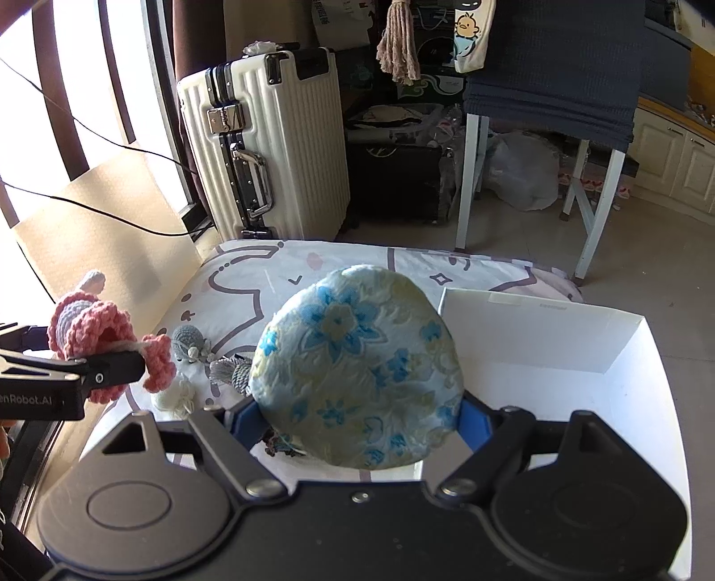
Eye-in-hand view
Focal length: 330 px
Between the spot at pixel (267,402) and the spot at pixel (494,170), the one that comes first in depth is the spot at pixel (267,402).
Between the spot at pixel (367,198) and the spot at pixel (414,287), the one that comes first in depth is the spot at pixel (414,287).
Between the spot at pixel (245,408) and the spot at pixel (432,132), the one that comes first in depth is the spot at pixel (245,408).
